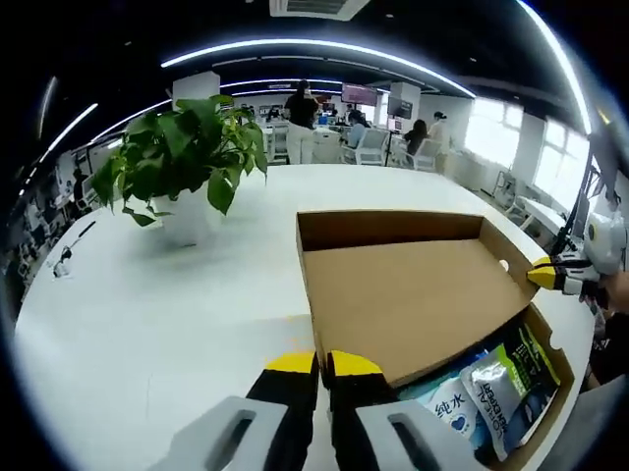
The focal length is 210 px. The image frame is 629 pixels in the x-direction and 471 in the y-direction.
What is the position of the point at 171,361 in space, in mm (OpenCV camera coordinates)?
(-195, 135, 183)

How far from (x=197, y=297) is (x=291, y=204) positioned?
343mm

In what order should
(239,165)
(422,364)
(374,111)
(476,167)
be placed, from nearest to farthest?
1. (422,364)
2. (239,165)
3. (476,167)
4. (374,111)

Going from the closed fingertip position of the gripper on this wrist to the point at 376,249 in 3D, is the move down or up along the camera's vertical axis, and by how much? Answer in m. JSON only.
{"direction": "up", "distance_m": 0.056}

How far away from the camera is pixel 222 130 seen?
0.923 feet

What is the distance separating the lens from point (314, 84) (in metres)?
4.419

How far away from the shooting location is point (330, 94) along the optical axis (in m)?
4.706

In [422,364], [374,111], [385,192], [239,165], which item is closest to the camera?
[422,364]

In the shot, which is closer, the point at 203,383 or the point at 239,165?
the point at 203,383

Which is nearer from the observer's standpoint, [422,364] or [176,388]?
[422,364]

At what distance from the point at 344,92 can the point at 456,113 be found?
11.249 ft

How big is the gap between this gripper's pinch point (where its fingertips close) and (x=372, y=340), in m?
0.044

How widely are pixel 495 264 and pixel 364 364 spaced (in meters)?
0.258

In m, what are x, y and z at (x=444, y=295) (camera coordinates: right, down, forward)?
(0.117, 0.040, 0.175)

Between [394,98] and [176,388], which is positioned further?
[394,98]

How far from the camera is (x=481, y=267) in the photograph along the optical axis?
8.25 inches

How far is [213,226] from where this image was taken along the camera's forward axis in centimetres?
39.1

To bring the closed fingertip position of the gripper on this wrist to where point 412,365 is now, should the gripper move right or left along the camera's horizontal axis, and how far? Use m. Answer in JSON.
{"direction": "right", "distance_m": 0.066}

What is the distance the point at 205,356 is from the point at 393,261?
245 mm

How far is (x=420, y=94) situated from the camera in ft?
13.612

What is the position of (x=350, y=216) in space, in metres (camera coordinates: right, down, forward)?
(0.025, -0.038, 0.197)

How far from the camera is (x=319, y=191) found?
1.990 ft

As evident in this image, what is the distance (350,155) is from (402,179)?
190.2cm

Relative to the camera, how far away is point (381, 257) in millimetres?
204

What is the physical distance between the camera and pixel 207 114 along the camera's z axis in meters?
0.216

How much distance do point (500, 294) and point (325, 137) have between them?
9.545ft

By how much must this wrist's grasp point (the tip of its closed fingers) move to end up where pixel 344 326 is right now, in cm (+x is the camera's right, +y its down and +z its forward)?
(1.8, 0.4, 2.6)
